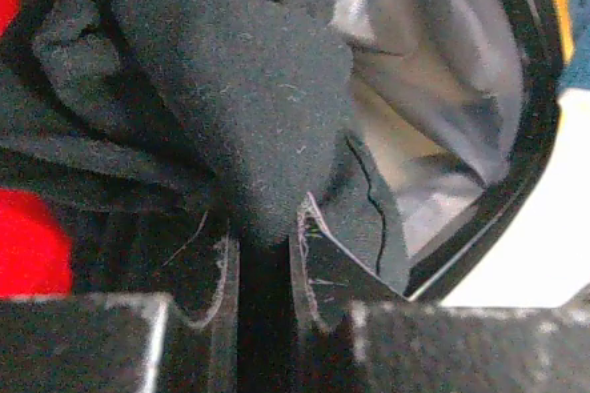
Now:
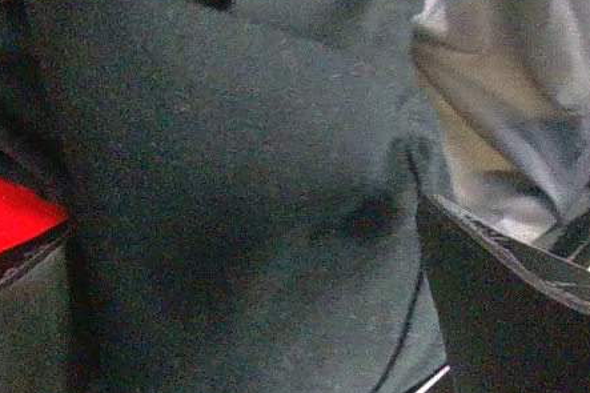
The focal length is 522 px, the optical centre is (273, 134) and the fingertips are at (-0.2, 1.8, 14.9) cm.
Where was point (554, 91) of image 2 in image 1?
[470, 79]
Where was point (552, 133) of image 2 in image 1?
[473, 116]
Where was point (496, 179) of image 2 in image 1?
[430, 162]
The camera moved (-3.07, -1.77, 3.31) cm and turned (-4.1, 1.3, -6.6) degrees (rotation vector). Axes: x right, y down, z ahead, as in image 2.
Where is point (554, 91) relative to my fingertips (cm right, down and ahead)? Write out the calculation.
In image 1: (470, 79)
Lens distortion: small
Without the rotation = (470, 79) rotated by (4.1, -1.3, 6.6) degrees = (465, 64)
Disparity in x = 465 - 554 = -89 px
Pixels from centre = 465 - 273 = 192 px
Depth = (focal length * move right - pixels from centre * move ahead) / disparity = (522 * (-3.07) - 192 * 3.31) / (-89) = (-1602.54 - 635.52) / (-89) = -2238.06 / (-89) = 25.1 cm
Right of the camera = (x - centre x) * depth / focal length = (554 - 273) * 25.1 / 522 = 13.5 cm
Down from the camera = (y - centre y) * depth / focal length = (91 - 134) * 25.1 / 522 = -2.1 cm
From the fingertips = (right, down, depth) - fingertips = (13.5, -2.1, 25.1) - (-0.2, 1.8, 14.9) = (13.7, -3.9, 10.2) cm
If I closed now, would that point be between the fingertips? no
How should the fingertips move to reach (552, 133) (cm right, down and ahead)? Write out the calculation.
In image 1: (473, 116)
Lens distortion: small
Without the rotation = (473, 116) rotated by (4.1, -1.3, 6.6) degrees = (463, 101)
Disparity in x = 463 - 552 = -89 px
Pixels from centre = 463 - 273 = 190 px
Depth = (focal length * move right - pixels from centre * move ahead) / disparity = (522 * (-3.07) - 190 * 3.31) / (-89) = (-1602.54 - 628.9) / (-89) = -2231.44 / (-89) = 25.1 cm
Right of the camera = (x - centre x) * depth / focal length = (552 - 273) * 25.1 / 522 = 13.4 cm
Down from the camera = (y - centre y) * depth / focal length = (133 - 134) * 25.1 / 522 = 0.0 cm
From the fingertips = (right, down, depth) - fingertips = (13.4, 0.0, 25.1) - (-0.2, 1.8, 14.9) = (13.6, -1.8, 10.2) cm
If I closed now, would that point be between the fingertips? no
